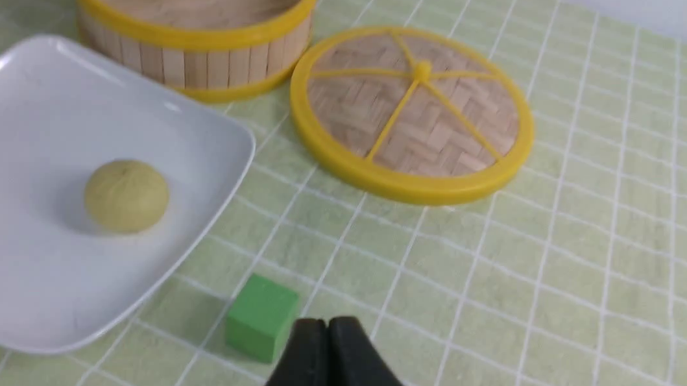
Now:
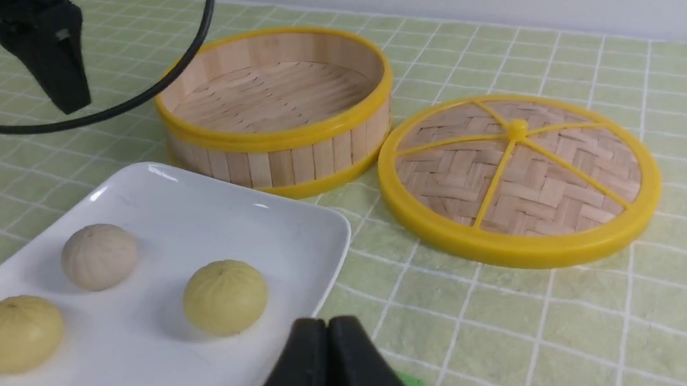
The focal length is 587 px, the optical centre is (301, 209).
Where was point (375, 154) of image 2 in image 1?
[290, 70]
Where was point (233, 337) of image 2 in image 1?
[132, 234]
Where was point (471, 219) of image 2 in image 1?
[366, 151]
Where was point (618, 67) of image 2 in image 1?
[525, 19]
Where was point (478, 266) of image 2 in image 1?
[364, 195]
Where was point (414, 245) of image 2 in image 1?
[312, 168]
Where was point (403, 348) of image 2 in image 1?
[287, 262]
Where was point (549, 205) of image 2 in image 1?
[434, 149]
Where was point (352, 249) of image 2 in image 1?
[254, 164]
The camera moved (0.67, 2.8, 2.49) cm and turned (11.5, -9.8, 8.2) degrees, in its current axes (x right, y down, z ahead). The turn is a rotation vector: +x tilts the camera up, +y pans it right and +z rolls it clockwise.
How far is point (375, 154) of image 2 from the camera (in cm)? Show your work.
In image 1: (290, 70)
Lens distortion: small
Without the rotation = (290, 70) rotated by (-11.5, 9.8, -8.2) degrees = (379, 185)
Shift in y = 185 - 154 = 31 px
Pixels from centre = 185 - 209 = -24 px
Depth = (focal length * move down - pixels from centre * move ahead) / shift = (587 * 2.8 - (-24) * 2.49) / 31 = (1643.6 - (-59.76)) / 31 = 1703.36 / 31 = 54.9 cm
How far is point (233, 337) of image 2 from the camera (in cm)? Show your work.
In image 1: (132, 234)
Lens distortion: small
Without the rotation = (132, 234) rotated by (-11.5, 9.8, -8.2) degrees = (247, 369)
Shift in y = 369 - 337 = 32 px
Pixels from centre = 369 - 209 = 160 px
Depth = (focal length * move down - pixels from centre * move ahead) / shift = (587 * 2.8 - 160 * 2.49) / 32 = (1643.6 - 398.4) / 32 = 1245.2 / 32 = 38.9 cm
